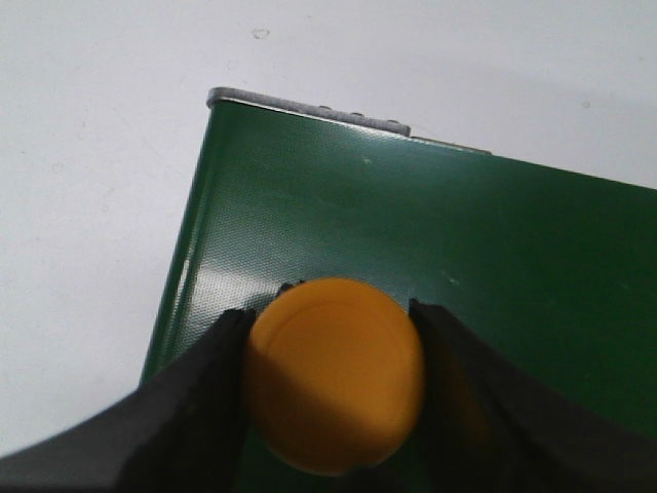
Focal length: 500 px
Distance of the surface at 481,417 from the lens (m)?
0.081
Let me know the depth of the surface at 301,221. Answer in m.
0.189
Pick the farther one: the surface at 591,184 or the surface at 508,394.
surface at 591,184
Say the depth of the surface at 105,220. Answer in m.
0.255
